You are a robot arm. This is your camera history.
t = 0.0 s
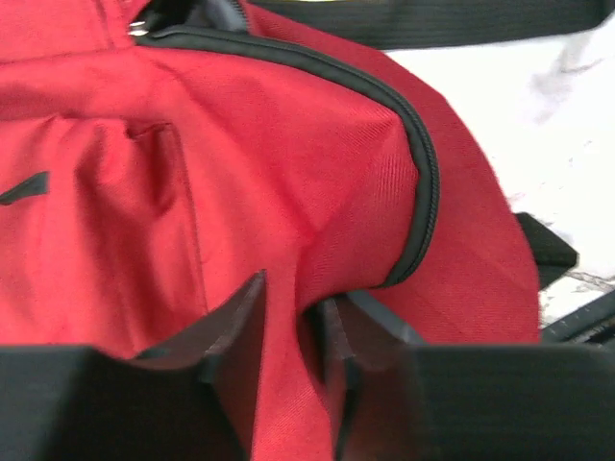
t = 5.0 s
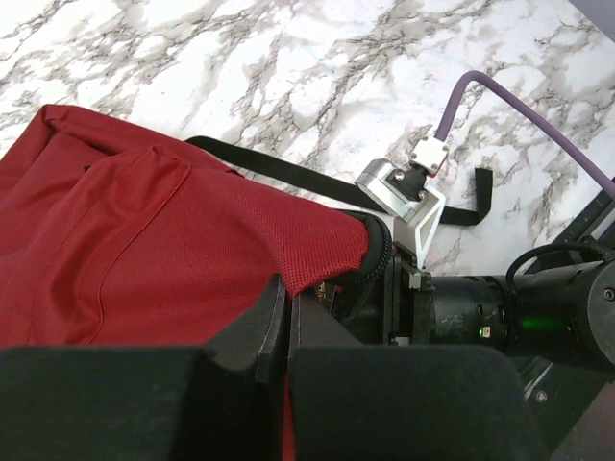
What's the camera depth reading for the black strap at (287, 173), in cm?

Along the camera's viewing axis, the black strap at (287, 173) is 45 cm out.

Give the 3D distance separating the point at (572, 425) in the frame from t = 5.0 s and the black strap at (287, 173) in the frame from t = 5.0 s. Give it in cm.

Measured in 3D, the distance from the point at (572, 425) in the frame from t = 5.0 s to the black strap at (287, 173) in the frame from t = 5.0 s is 43 cm.

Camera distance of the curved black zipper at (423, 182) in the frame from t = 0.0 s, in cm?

The camera sees the curved black zipper at (423, 182) in the frame from t = 0.0 s at a depth of 13 cm.

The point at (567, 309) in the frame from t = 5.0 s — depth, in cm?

The point at (567, 309) in the frame from t = 5.0 s lies at roughly 19 cm from the camera.

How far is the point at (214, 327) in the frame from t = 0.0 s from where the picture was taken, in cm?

The point at (214, 327) in the frame from t = 0.0 s sits 9 cm from the camera.

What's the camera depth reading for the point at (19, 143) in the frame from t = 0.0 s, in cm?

The camera sees the point at (19, 143) in the frame from t = 0.0 s at a depth of 19 cm.

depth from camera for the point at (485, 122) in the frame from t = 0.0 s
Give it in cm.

In camera coordinates, the point at (485, 122) in the frame from t = 0.0 s has a depth of 21 cm.

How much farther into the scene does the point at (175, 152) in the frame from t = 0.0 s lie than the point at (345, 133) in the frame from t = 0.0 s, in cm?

Behind the point at (345, 133) in the frame from t = 0.0 s, at a greater camera distance, sits the point at (175, 152) in the frame from t = 0.0 s, by 4 cm.

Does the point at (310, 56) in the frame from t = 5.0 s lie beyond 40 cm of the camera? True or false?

True

